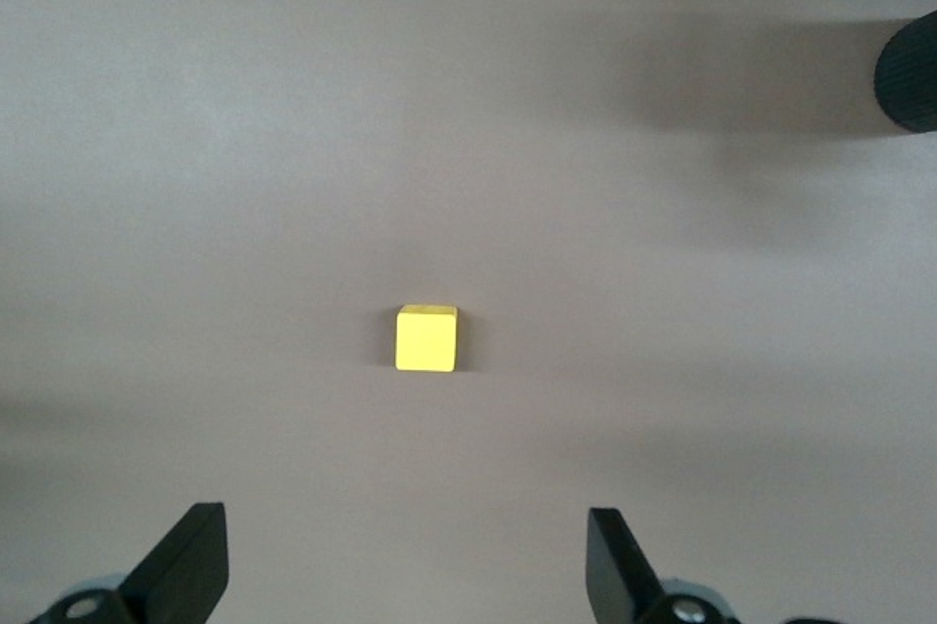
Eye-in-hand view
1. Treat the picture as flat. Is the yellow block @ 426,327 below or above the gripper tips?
above
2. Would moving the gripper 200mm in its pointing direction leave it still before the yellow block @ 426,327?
yes
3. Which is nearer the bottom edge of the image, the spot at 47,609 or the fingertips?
the spot at 47,609
